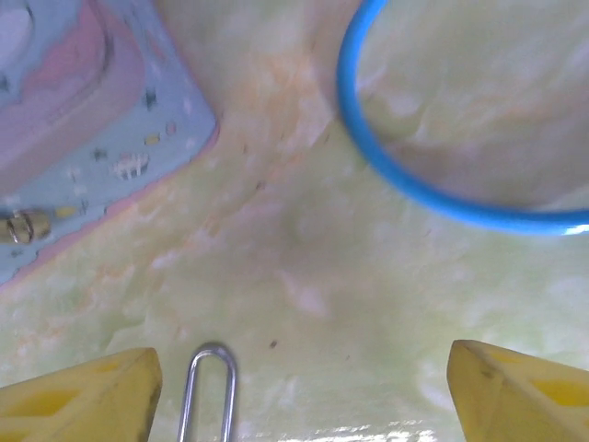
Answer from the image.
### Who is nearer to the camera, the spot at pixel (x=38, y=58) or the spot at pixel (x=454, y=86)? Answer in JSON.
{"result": "spot at pixel (x=38, y=58)"}

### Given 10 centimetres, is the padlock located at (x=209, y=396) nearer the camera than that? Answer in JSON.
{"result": false}

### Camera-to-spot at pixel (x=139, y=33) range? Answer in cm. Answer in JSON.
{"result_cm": 12}

